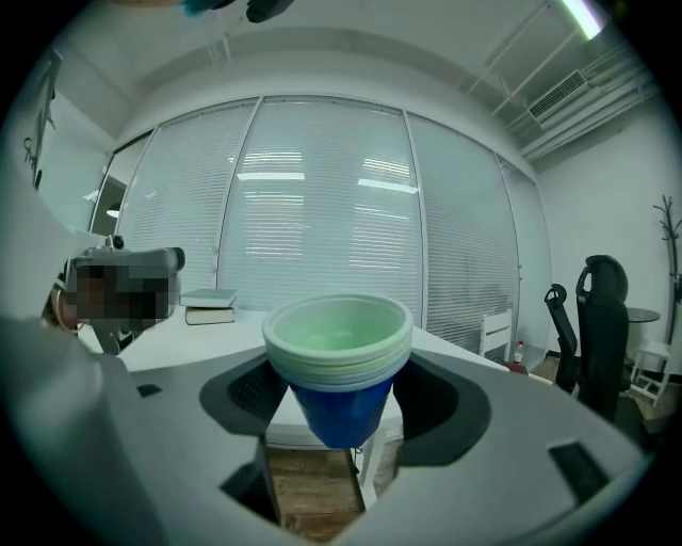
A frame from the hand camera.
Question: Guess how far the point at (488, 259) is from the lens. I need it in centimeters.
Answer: About 89.0 centimeters.

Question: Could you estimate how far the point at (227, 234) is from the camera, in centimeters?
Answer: About 70.8 centimeters.

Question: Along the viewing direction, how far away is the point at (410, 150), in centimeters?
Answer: About 87.9 centimeters.

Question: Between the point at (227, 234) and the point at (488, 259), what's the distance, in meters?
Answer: About 1.634 meters.

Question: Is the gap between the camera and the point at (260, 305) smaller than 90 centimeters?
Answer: Yes.

